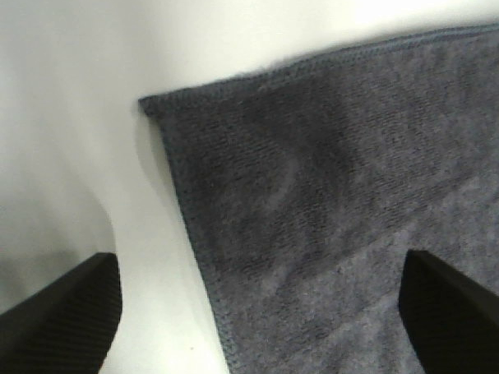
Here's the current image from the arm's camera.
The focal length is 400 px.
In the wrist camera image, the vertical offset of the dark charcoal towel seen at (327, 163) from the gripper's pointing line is two centimetres up.
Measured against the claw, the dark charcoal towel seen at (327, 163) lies right.
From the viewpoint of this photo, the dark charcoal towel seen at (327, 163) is sixteen centimetres away.
